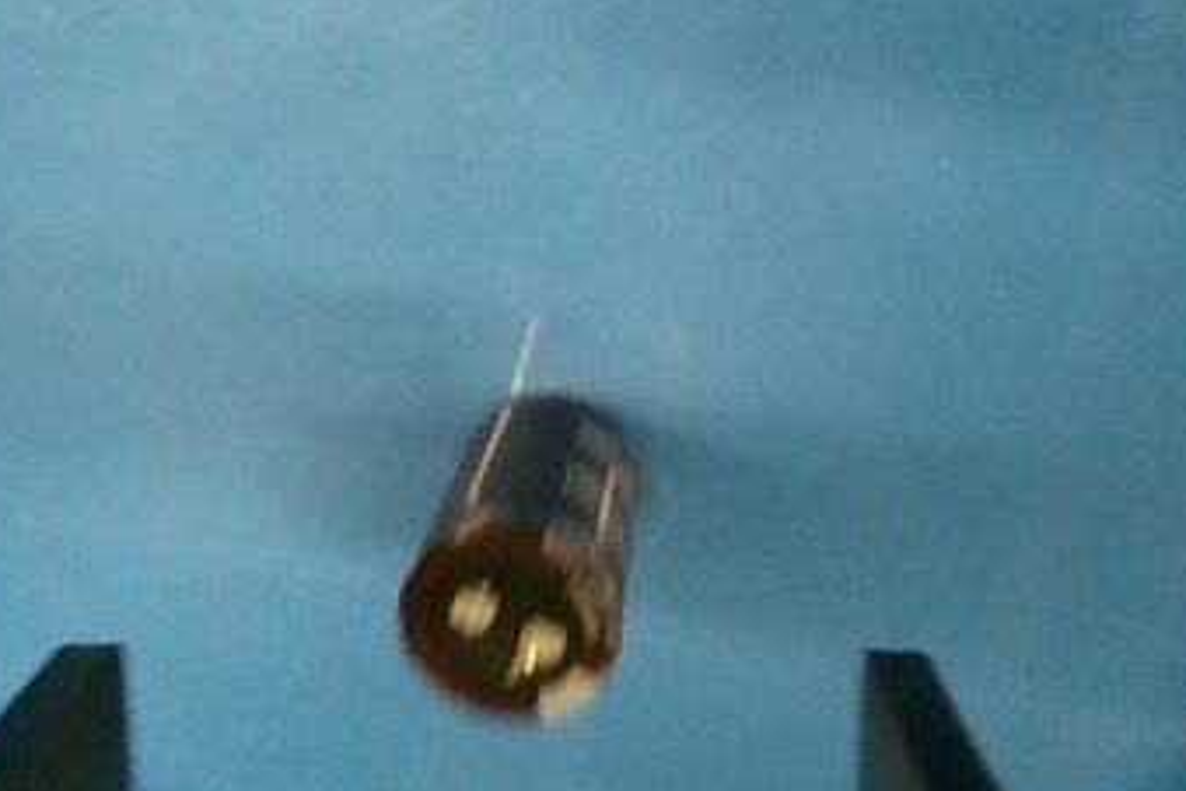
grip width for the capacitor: 2.8 centimeters.
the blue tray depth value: 19.8 centimeters.
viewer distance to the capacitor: 17.5 centimeters.
